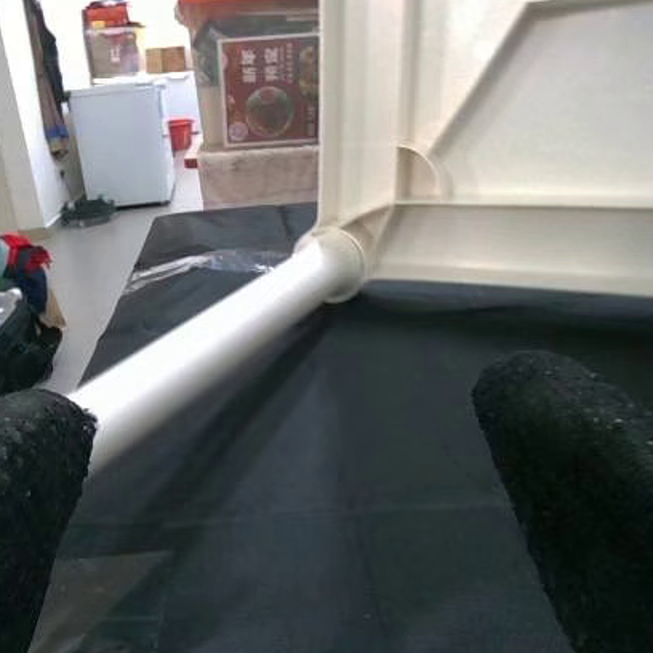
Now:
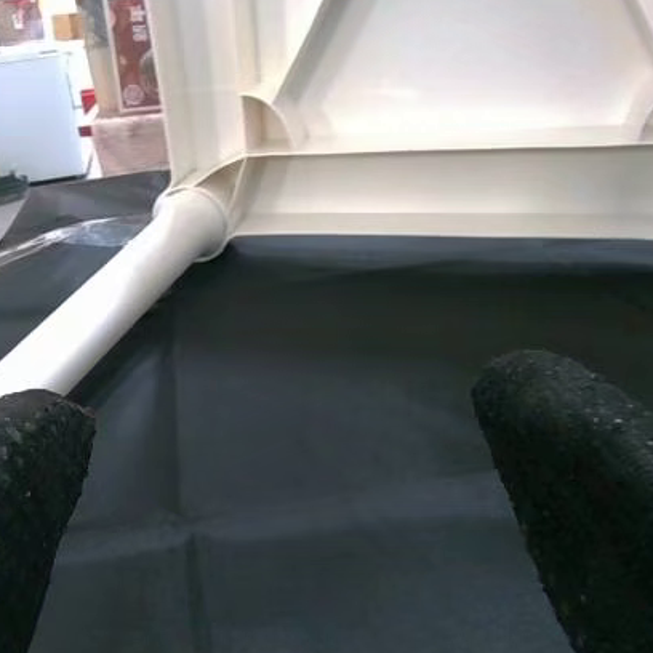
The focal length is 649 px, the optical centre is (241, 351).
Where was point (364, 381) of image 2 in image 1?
hidden
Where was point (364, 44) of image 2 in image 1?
[514, 106]
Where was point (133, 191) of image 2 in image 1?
[253, 224]
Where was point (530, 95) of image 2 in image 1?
out of view
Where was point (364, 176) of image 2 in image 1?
[504, 228]
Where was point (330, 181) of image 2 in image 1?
[470, 231]
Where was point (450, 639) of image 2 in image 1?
out of view
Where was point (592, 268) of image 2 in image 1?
out of view
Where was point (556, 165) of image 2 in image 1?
out of view
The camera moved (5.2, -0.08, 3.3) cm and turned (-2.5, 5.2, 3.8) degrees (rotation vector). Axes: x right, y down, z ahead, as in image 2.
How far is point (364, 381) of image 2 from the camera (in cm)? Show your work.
Match in image 1: hidden, so can't triangulate
Depth by eye ≈ 29.0 cm
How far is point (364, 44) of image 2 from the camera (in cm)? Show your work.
Match in image 1: (514, 106)
Lens distortion: small
With the camera's turn undone = (514, 106) rotated by (2.5, -5.2, -3.8) degrees = (434, 66)
Shift in x = 434 - 364 = 70 px
Pixels from centre = 434 - 241 = 193 px
Depth = (focal length × move right - pixels from centre × move ahead) / shift = (649 × 5.2 - 193 × 3.3) / 70 = (3374.8 - 636.9) / 70 = 2737.9 / 70 = 39.1 cm
